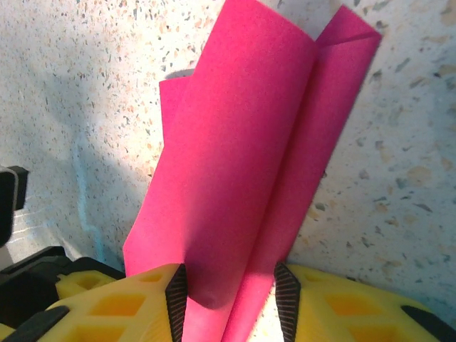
end effector to the paper at pixel (231, 167) axial - 0.3 inches
gripper aim correction toward the paper at pixel (231, 167) - left 0.0 inches, up 1.5 inches
